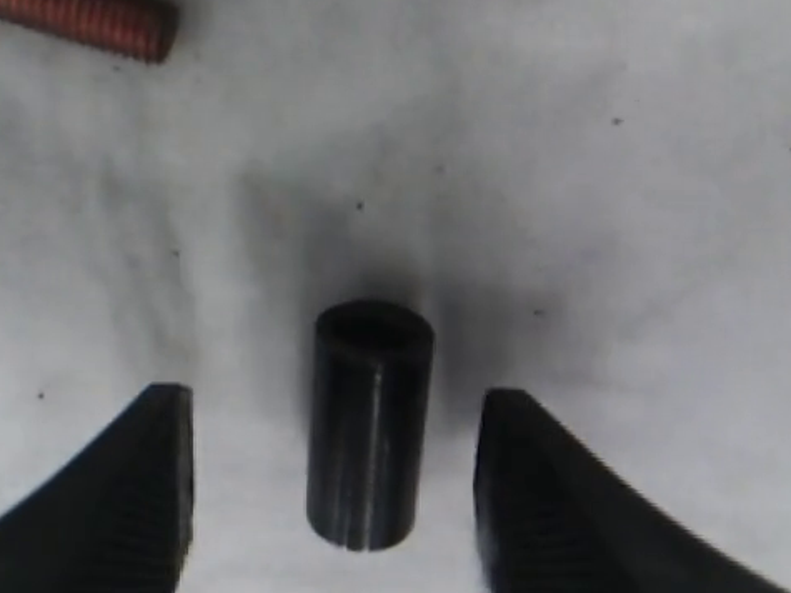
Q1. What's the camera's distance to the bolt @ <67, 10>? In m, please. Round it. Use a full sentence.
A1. The bolt @ <67, 10> sits 0.11 metres from the camera.

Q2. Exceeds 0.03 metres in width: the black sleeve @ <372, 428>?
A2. no

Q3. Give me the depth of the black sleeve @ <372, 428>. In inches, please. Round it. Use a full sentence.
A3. The depth of the black sleeve @ <372, 428> is 5 inches.

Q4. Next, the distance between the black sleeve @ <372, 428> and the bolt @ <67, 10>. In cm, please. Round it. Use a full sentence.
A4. The distance of the black sleeve @ <372, 428> from the bolt @ <67, 10> is about 7 centimetres.

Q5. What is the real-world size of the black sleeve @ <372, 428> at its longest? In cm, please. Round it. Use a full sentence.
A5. The maximum extent of the black sleeve @ <372, 428> is roughly 4 centimetres.

